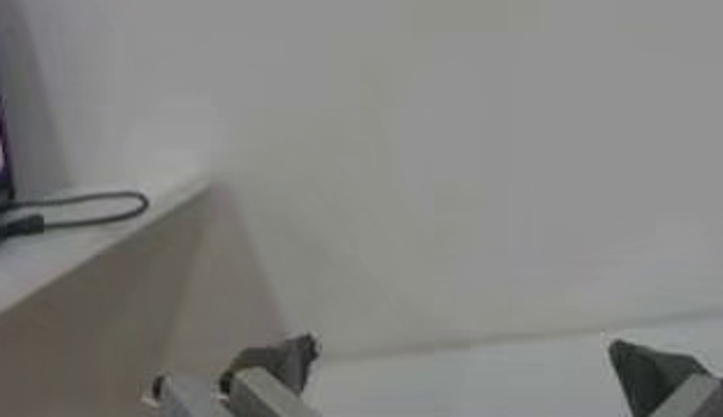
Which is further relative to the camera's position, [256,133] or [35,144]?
[35,144]

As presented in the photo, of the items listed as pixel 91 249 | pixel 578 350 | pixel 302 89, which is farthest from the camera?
pixel 302 89

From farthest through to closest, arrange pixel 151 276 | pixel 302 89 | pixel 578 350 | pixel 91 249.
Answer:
pixel 151 276 > pixel 302 89 > pixel 578 350 > pixel 91 249

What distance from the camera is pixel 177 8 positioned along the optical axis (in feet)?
2.344

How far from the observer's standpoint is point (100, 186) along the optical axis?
76.4cm

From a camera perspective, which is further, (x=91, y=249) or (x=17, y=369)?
(x=17, y=369)

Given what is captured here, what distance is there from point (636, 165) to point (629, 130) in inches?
1.21

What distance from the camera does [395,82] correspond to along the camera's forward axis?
0.677 metres

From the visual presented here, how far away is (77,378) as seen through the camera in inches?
31.98

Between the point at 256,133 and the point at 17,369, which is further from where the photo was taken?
the point at 17,369

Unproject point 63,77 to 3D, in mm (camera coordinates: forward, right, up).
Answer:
(756, -283, 126)

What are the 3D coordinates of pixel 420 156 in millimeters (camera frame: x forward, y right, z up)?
(684, 54, 47)

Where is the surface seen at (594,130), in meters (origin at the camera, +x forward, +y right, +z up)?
(0.642, 0.202, 0.067)

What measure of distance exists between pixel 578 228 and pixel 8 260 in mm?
442

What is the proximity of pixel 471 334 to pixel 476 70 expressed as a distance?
24.0 centimetres

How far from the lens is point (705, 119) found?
2.029 ft

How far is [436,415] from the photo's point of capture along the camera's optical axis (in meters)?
0.600

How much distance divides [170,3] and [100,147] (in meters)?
0.156

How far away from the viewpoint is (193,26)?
0.714 metres

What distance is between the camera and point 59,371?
81.5 centimetres

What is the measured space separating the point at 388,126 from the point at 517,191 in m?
0.130

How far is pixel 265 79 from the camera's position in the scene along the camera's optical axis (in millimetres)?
707

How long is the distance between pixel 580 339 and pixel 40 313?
1.750ft
